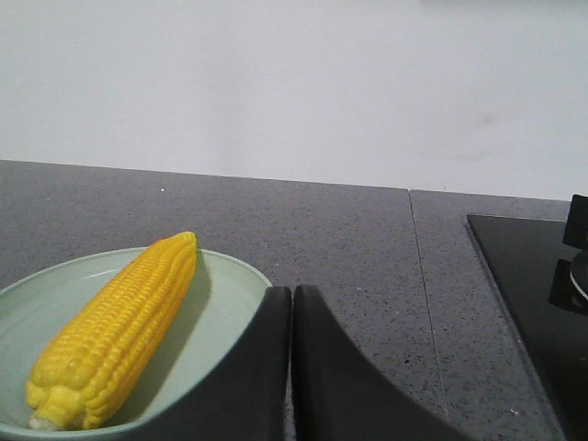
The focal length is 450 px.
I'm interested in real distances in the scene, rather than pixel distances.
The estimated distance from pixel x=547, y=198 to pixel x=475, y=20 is twenty-five centimetres.
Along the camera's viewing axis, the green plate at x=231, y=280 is thirty-five centimetres out.
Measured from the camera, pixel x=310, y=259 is forty-one centimetres away.
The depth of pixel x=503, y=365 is twenty-eight centimetres.
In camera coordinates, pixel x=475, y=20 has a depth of fifty-six centimetres.
